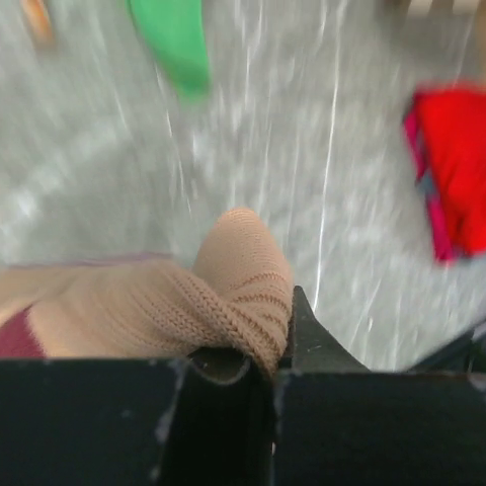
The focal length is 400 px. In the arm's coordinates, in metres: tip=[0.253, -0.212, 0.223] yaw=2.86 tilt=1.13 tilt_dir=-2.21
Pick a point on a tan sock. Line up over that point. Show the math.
Tan sock: pixel (148, 308)
Going straight down, the gripper lands at: (143, 292)
Gap right in the image ≈ -0.058 m
Gap up in the image ≈ -0.004 m
Image right, in the arm's axes = (cos(yaw), sin(yaw)) = (cos(2.86), sin(2.86)) = (-0.961, 0.278)
Image up, in the arm's axes = (-sin(yaw), cos(yaw)) = (-0.278, -0.961)
Move = gap right × image right + gap up × image up = -0.058 × (-0.961, 0.278) + (-0.004) × (-0.278, -0.961) = (0.057, -0.012) m
Target = tip + move = (0.253, -0.212) + (0.057, -0.012) = (0.310, -0.224) m
Distance to move = √(0.057² + (-0.012)²) = 0.058 m
Lined up before the move (within 0.02 m)? 0.058 ≥ 0.02, so no
